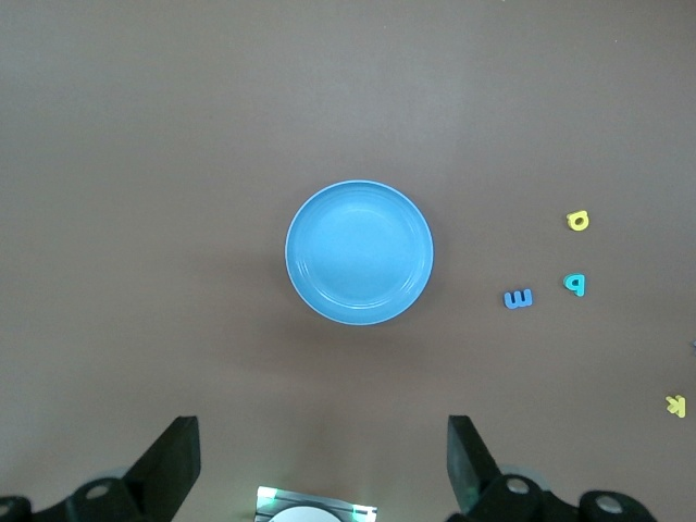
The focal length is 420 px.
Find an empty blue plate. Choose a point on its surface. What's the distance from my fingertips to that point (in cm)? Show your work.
Where the fingertips would meet: pixel (324, 425), depth ≈ 16.4 cm
Empty blue plate: pixel (359, 252), depth ≈ 58.4 cm
Forward = object depth - fingertip depth = 58.4 - 16.4 = 42.0 cm
Right of the fingertips ≈ 2.1 cm
Down from the fingertips ≈ -8.0 cm
Straight-line distance = sqrt(forward^2 + right^2 + down^2) = sqrt(42.0^2 + 2.1^2 + (-8.0)^2) = 42.8 cm
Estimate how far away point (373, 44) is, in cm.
53.2
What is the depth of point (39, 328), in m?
0.640
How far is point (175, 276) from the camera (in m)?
0.611
